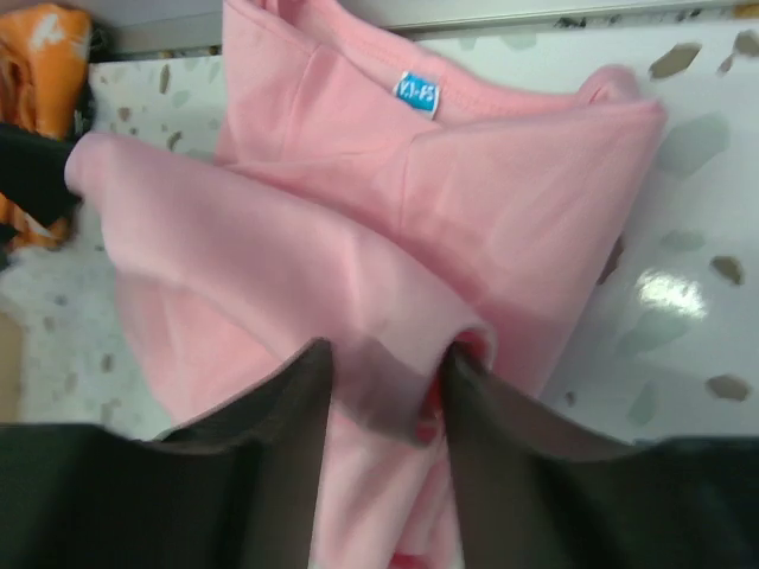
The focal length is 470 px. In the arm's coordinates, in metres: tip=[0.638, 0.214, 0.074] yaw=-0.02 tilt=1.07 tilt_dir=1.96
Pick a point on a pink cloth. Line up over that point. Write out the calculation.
Pink cloth: pixel (448, 212)
Where the gripper would land: (384, 348)
Gap right in the picture ≈ 0.006 m
Gap up in the picture ≈ 0.049 m
Picture right, in the arm's axes = (cos(yaw), sin(yaw)) = (cos(-0.02), sin(-0.02)) = (1.000, -0.020)
Picture up, in the arm's axes = (-sin(yaw), cos(yaw)) = (0.020, 1.000)
Move = gap right · picture right + gap up · picture up = 0.006 · (1.000, -0.020) + 0.049 · (0.020, 1.000) = (0.007, 0.049) m
Goal = tip + move = (0.638, 0.214) + (0.007, 0.049) = (0.645, 0.263) m
Distance to move = √(0.007² + 0.049²) = 0.049 m
Lined up already (within 0.02 m)? 0.049 ≥ 0.02, so no
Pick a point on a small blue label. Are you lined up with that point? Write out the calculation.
Small blue label: pixel (412, 89)
Where the gripper would land: (384, 348)
Gap right in the picture ≈ -0.015 m (as if seen from straight overhead; perspective puts the point's pixel right of the landing spot)
Gap up in the picture ≈ 0.107 m
Picture right, in the arm's axes = (cos(yaw), sin(yaw)) = (cos(-0.02), sin(-0.02)) = (1.000, -0.020)
Picture up, in the arm's axes = (-sin(yaw), cos(yaw)) = (0.020, 1.000)
Move = gap right · picture right + gap up · picture up = -0.015 · (1.000, -0.020) + 0.107 · (0.020, 1.000) = (-0.013, 0.107) m
Goal = tip + move = (0.638, 0.214) + (-0.013, 0.107) = (0.625, 0.321) m
Distance to move = √((-0.013)² + 0.107²) = 0.108 m
Lined up (within 0.02 m)? 0.108 ≥ 0.02, so no
